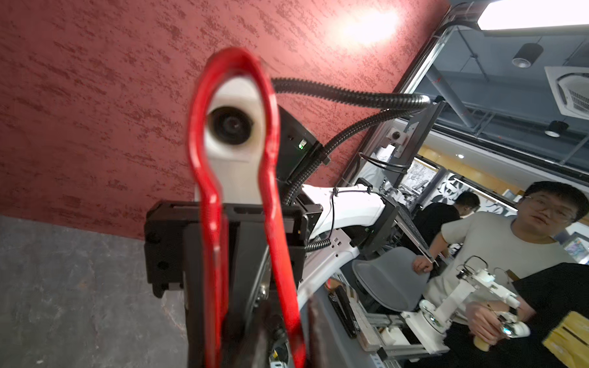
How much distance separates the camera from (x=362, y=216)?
0.39m

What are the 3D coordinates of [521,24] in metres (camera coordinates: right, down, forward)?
(0.509, -0.335, 0.504)

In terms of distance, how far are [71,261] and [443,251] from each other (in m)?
1.75

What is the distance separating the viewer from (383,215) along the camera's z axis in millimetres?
413

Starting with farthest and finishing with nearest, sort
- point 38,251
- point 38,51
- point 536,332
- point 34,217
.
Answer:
1. point 536,332
2. point 34,217
3. point 38,251
4. point 38,51

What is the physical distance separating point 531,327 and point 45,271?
142.5 centimetres

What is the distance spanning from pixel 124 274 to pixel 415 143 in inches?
30.24

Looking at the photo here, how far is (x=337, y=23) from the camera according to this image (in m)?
0.55

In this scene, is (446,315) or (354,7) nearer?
(354,7)

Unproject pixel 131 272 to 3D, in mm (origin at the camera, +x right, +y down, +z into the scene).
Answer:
(-373, 191, 495)

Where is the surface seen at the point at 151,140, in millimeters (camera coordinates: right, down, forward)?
(-346, -98, 522)

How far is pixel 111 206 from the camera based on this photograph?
1.827ft

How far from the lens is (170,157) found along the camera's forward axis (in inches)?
21.83

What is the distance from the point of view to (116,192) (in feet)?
1.79

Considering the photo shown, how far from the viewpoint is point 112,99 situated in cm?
46.0

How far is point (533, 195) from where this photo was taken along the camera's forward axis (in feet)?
3.23

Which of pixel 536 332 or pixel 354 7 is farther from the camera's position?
pixel 536 332

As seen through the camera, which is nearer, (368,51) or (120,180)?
(120,180)

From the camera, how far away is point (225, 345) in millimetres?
72

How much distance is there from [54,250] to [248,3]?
63.4 cm

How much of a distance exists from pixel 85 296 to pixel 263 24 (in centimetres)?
63.7

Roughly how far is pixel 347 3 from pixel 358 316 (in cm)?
87.0

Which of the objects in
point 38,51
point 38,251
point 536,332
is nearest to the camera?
point 38,51
